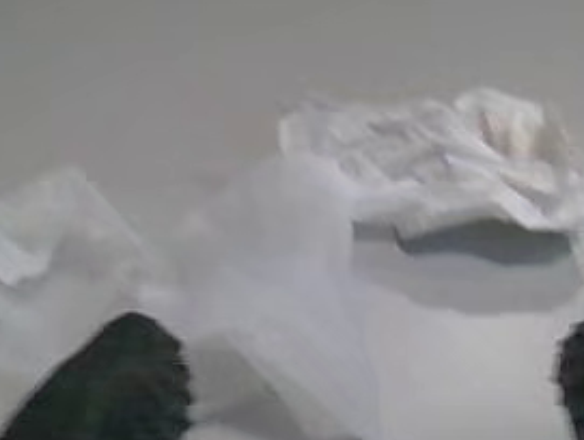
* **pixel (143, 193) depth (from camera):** 278mm
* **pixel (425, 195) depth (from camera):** 252mm
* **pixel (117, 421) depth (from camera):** 80mm
